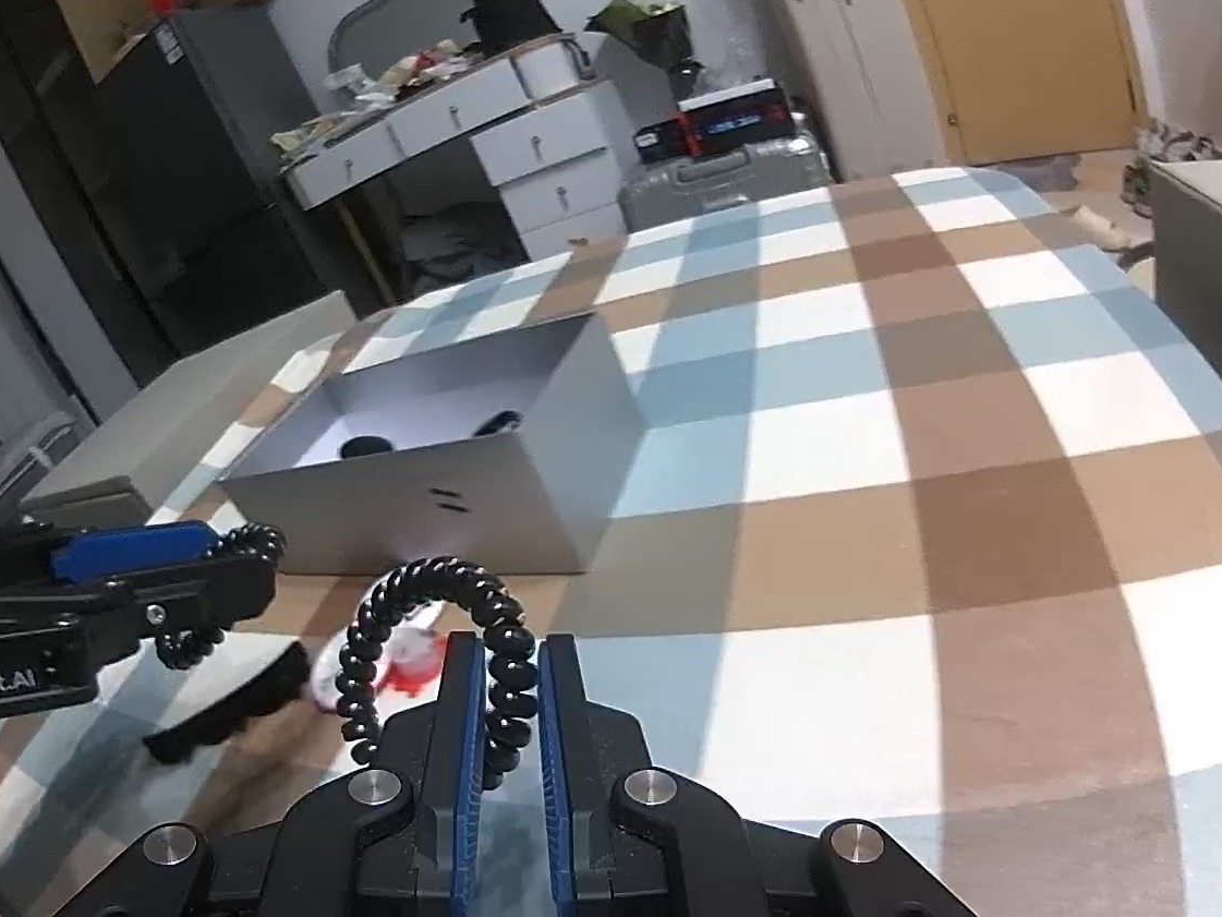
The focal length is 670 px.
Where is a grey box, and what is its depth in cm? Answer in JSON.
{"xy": [515, 502], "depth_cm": 23.8}
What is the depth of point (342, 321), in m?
0.758
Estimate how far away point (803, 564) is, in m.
0.204
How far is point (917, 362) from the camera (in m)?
0.260
